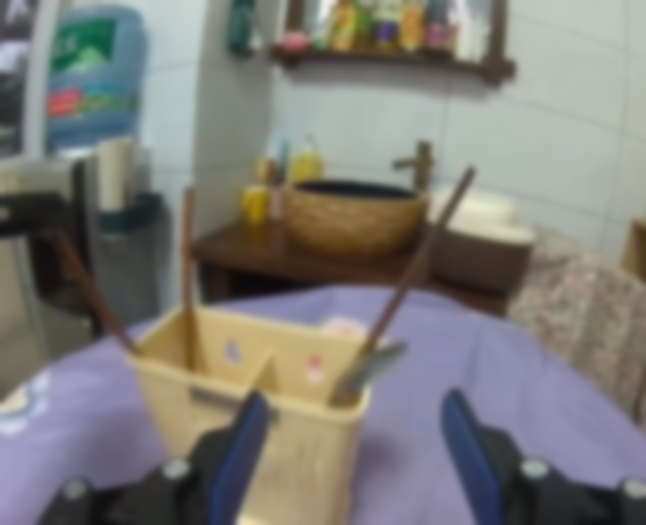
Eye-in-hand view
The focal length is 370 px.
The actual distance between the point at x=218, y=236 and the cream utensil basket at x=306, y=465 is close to 88 cm.
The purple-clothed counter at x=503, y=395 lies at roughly 38 cm from the camera.
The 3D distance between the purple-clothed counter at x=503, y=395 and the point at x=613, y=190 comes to 97 cm.
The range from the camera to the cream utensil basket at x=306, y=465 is 18 cm.
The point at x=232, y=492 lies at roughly 7 cm from the camera.
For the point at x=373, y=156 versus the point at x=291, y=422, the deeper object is the point at x=373, y=156.
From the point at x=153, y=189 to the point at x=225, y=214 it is 24 cm.
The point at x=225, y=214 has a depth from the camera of 108 cm.
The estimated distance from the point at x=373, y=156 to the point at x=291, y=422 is 108 cm.
